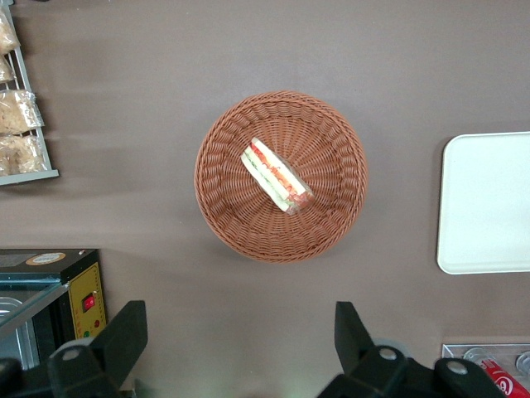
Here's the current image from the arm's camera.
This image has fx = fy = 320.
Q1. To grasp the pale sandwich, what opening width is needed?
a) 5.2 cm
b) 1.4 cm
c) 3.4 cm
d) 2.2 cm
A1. a) 5.2 cm

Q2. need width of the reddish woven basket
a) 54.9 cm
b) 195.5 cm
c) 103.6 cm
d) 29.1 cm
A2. d) 29.1 cm

